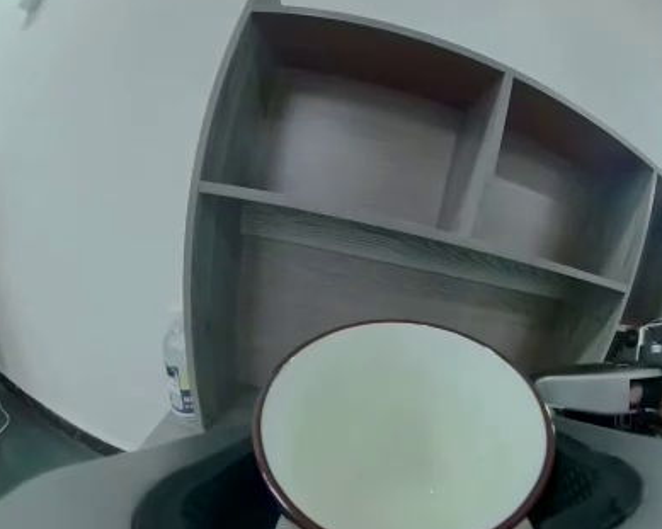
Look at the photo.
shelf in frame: Yes.
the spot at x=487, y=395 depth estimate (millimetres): 73
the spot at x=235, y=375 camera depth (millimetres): 459
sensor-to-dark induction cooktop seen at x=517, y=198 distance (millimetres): No dark induction cooktop in this image.
